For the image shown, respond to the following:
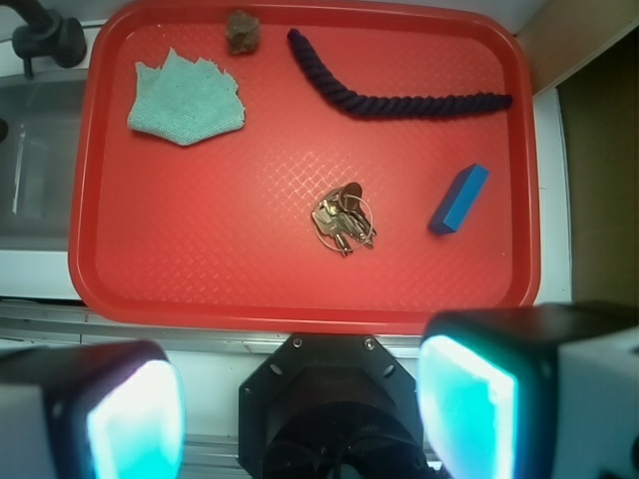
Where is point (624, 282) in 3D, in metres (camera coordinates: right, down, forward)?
(0.253, 0.035, 0.262)

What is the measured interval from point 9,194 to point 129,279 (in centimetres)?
14.7

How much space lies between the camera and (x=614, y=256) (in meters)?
0.27

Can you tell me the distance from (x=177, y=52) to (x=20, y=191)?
0.641 ft

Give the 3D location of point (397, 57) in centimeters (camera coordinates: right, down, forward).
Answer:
(7.4, -17.2, 31.2)

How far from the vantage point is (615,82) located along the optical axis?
26.3cm

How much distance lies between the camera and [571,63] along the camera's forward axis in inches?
10.52

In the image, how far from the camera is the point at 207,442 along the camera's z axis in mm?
267

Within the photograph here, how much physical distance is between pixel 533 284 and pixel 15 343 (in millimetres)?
461

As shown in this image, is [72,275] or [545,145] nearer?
[72,275]

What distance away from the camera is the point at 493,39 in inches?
12.48

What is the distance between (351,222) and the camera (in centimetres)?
28.9

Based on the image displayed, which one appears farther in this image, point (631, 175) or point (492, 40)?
point (492, 40)

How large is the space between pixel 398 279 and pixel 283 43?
24.0 centimetres

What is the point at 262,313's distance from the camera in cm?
27.6

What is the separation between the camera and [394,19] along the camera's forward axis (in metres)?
0.31

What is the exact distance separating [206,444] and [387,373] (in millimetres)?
164

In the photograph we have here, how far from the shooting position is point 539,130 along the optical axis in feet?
1.06

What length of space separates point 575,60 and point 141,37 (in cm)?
38.7

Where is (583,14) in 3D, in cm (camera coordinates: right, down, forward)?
(21.3, -18.1, 24.3)
